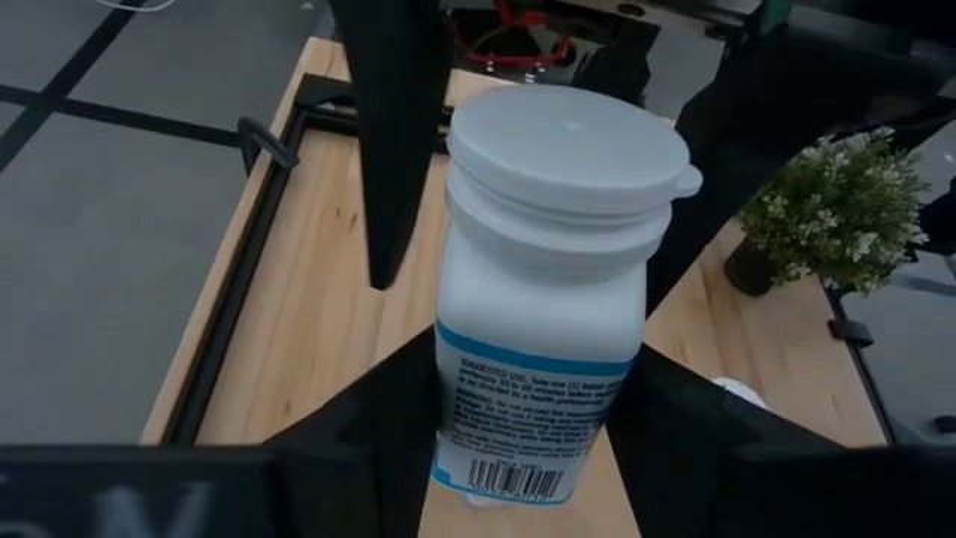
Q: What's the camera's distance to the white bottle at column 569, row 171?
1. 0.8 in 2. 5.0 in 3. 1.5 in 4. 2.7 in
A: 4
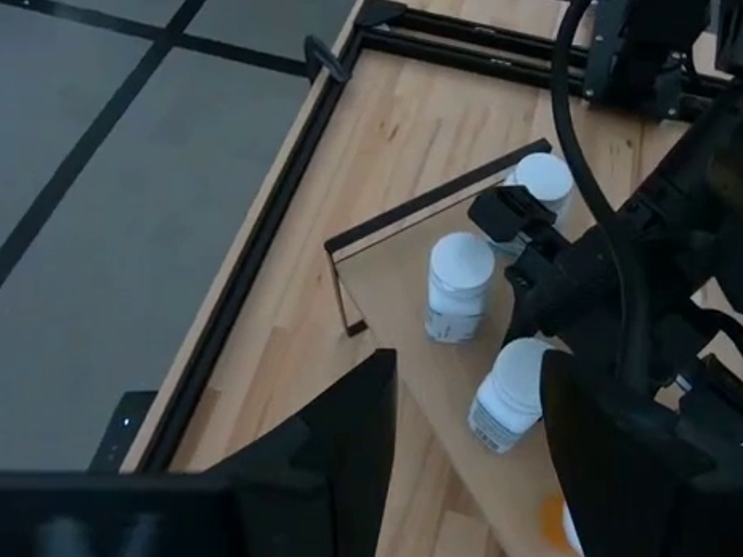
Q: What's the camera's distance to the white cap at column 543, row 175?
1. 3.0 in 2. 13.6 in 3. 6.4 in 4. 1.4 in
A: 2
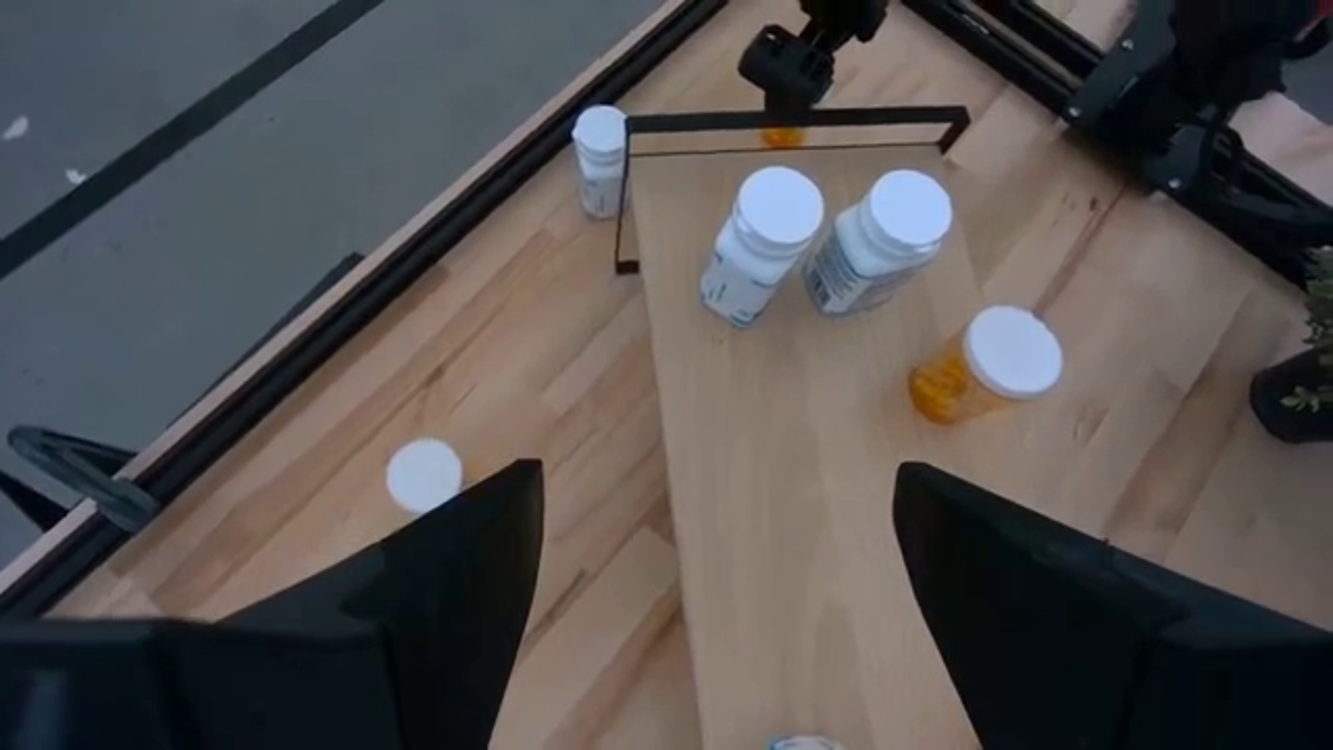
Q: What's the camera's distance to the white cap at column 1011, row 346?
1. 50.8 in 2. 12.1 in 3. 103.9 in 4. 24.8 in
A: 2
